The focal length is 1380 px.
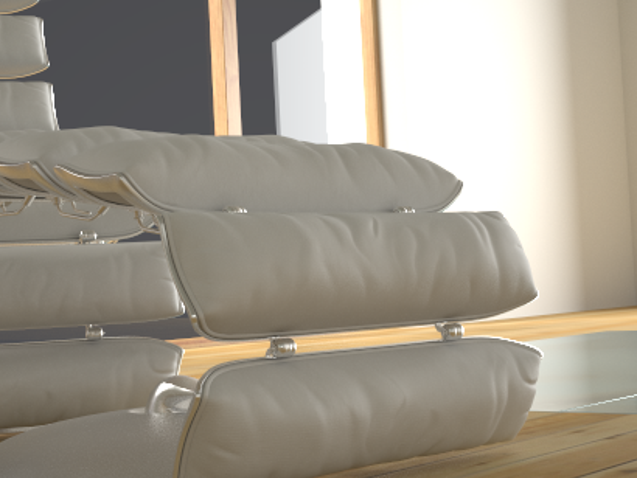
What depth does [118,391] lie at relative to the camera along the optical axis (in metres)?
2.19

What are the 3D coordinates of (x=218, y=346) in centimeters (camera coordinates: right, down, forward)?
(-36, 39, 494)

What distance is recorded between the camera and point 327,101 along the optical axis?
224 inches

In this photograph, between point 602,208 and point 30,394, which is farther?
point 602,208

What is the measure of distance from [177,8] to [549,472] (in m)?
3.72

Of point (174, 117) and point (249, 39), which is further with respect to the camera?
point (249, 39)

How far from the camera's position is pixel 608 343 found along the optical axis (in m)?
3.99

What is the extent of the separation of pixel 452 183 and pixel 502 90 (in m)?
4.83

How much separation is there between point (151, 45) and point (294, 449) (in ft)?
12.0

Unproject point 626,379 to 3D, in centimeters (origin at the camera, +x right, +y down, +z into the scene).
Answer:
(60, 27, 273)

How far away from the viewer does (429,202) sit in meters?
1.76

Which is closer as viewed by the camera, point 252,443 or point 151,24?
point 252,443

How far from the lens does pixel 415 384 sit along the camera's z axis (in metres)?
1.54

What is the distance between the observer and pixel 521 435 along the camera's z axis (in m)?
1.90

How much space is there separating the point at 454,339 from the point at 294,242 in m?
0.32

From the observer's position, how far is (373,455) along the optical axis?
4.93 ft

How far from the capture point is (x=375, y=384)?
1494mm

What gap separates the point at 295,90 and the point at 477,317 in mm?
3910

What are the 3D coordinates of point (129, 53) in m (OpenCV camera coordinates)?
(-0.66, -0.65, 4.80)

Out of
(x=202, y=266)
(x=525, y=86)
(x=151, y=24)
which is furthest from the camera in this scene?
(x=525, y=86)

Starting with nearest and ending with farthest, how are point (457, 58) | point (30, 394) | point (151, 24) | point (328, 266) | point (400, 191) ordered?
point (328, 266) → point (400, 191) → point (30, 394) → point (151, 24) → point (457, 58)

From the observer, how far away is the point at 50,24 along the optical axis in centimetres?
451

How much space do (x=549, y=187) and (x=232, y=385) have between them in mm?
5619
